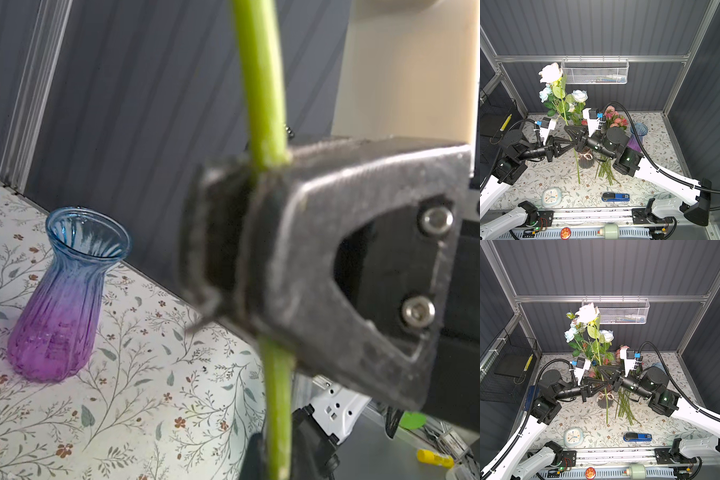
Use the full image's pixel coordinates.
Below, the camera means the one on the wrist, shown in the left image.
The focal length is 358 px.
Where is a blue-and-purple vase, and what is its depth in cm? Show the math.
Pixel: (66, 315)
Endpoints: (40, 382), (95, 211)
Span in the image = √((95 − 40)² + (382 − 211)²) = 180 px
Actual span ≈ 22.8 cm
Depth = focal length × actual span ÷ span in the image = 358 × 22.8 ÷ 180 = 45.3 cm
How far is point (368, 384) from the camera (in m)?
0.070
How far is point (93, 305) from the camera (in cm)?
47.9
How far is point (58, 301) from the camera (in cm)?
45.0
